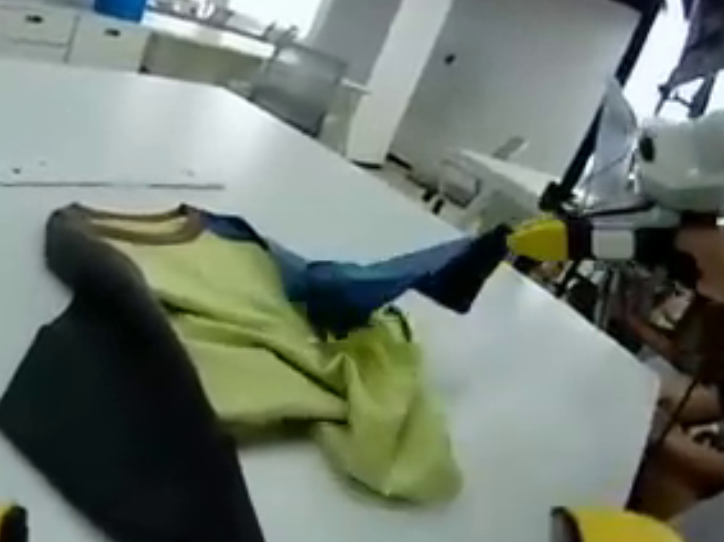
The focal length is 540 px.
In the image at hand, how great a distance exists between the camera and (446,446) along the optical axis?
1.108 ft

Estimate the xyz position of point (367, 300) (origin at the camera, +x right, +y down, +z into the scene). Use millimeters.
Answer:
(4, 23, 422)

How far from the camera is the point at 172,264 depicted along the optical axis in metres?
0.436

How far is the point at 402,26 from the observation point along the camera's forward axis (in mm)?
4387

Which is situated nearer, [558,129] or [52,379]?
[52,379]

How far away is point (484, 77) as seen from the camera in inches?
202.22

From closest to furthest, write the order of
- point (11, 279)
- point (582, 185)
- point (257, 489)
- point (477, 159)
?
point (257, 489)
point (11, 279)
point (582, 185)
point (477, 159)

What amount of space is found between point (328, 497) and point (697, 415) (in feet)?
3.655

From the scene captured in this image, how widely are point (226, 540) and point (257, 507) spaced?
38 mm

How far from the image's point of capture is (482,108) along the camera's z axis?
5194 mm

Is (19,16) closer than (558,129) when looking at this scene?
Yes

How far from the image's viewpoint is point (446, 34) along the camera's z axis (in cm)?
525.4

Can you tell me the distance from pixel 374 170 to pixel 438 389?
4.777 metres

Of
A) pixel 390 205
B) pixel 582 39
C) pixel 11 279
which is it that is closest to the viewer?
pixel 11 279

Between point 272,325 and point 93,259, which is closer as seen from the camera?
point 93,259

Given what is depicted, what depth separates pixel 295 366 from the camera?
1.165 feet

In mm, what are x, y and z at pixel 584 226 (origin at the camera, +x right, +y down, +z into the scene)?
(167, -34, 379)

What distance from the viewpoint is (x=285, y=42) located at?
307.5cm

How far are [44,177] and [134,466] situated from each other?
1.230 ft

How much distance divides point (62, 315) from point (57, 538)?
16.7 centimetres

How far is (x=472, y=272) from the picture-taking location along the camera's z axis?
0.412 metres

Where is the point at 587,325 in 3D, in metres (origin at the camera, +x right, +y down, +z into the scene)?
(0.374, 0.087, 0.835)

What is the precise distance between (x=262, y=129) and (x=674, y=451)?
3.481 feet
